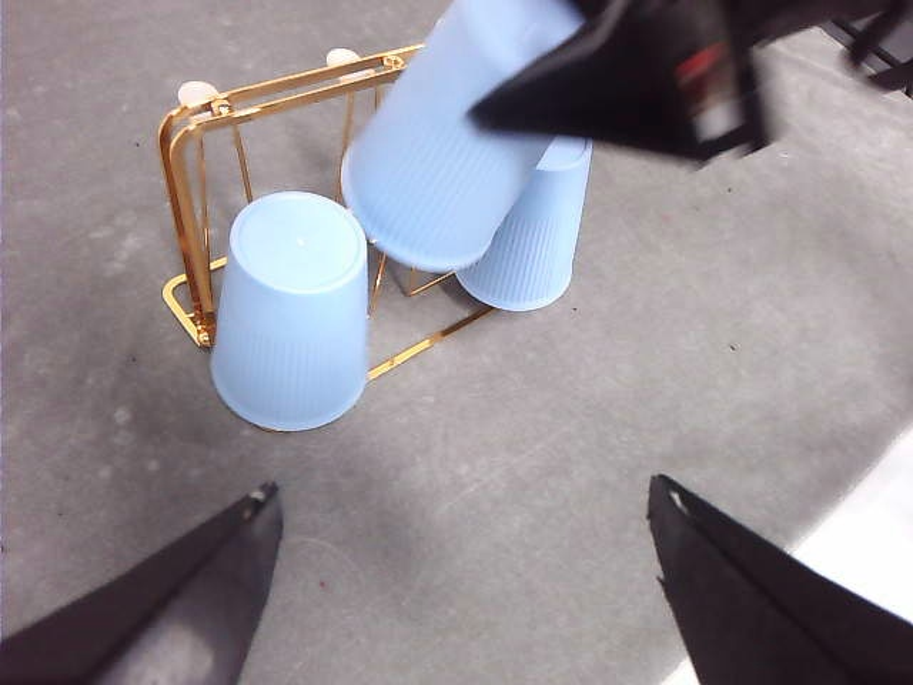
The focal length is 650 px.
What is the true 3D distance from the blue cup at <290, 356> to the top cup at <432, 181>? In centimeters, please. Number only.
10.4
Check whether the width of the blue cup at <290, 356> is under 3.2 centimetres.
no
Tell me how far into the scene the blue cup at <290, 356> sits, measured from the camera. In centimeters, please. Number only.
30.0
